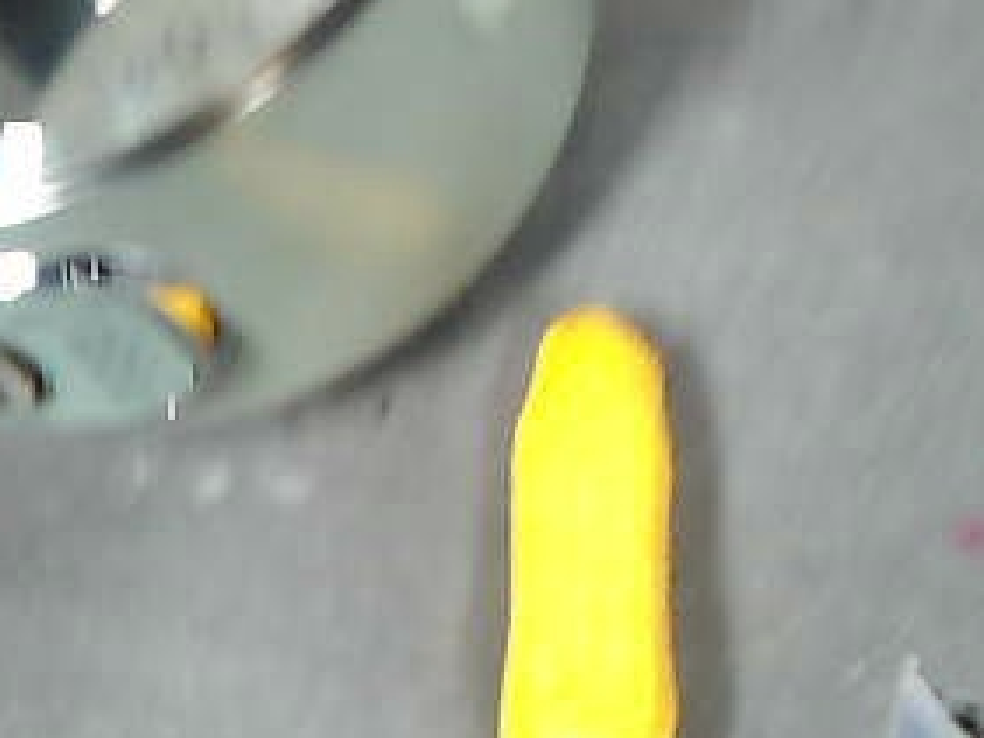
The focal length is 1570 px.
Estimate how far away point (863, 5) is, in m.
0.452
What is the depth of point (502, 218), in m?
0.418
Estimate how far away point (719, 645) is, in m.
0.393
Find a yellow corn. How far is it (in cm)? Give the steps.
Position in the image: (590, 701)
Edge pixels: (514, 570), (668, 577)
Apparent span = sqrt((668 - 514)^2 + (577 - 570)^2) = 154 px
True span ≈ 3.6 cm
Depth = focal length * true span / apparent span = 1570 * 3.6 / 154 = 36.7 cm
